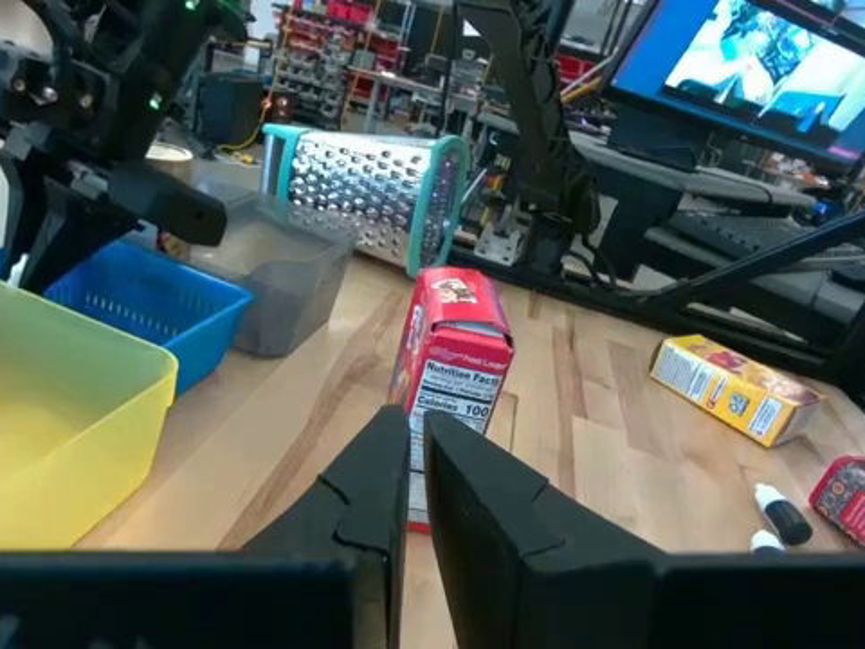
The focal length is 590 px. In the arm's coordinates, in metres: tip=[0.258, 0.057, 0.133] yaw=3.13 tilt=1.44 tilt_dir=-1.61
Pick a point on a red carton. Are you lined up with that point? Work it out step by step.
Red carton: at (455, 368)
Where the gripper would land if lowered straight down: below the picture
Error right in the picture: about 0.048 m
Error up in the picture: about 0.148 m
Picture right, in the arm's axes = (cos(yaw), sin(yaw)) = (cos(3.13), sin(3.13)) = (-1.000, 0.012)
Picture up, in the arm's axes = (-sin(yaw), cos(yaw)) = (-0.012, -1.000)
Move = error right * picture right + error up * picture up = 0.048 * (-1.000, 0.012) + 0.148 * (-0.012, -1.000) = (-0.050, -0.147) m
Target = tip + move = (0.258, 0.057) + (-0.050, -0.147) = (0.208, -0.090) m
Length of the move = sqrt((-0.050)^2 + (-0.147)^2) = 0.155 m
Lined up (within 0.02 m)? 0.155 >= 0.02, so no
